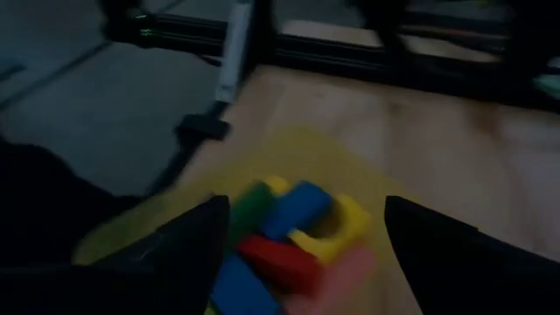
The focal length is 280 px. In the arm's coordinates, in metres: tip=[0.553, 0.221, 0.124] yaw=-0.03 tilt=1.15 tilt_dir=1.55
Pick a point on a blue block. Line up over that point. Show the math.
Blue block: at (304, 204)
Where the gripper would land: (300, 308)
Gap right in the image ≈ 0.004 m
Gap up in the image ≈ 0.067 m
Image right, in the arm's axes = (cos(yaw), sin(yaw)) = (cos(-0.03), sin(-0.03)) = (1.000, -0.030)
Image up, in the arm's axes = (-sin(yaw), cos(yaw)) = (0.030, 1.000)
Move = gap right × image right + gap up × image up = 0.004 × (1.000, -0.030) + 0.067 × (0.030, 1.000) = (0.006, 0.067) m
New position = tip + move = (0.553, 0.221) + (0.006, 0.067) = (0.559, 0.288) m
Distance to move = √(0.006² + 0.067²) = 0.067 m
Lined up to begin with (within 0.02 m)? 0.067 ≥ 0.02, so no
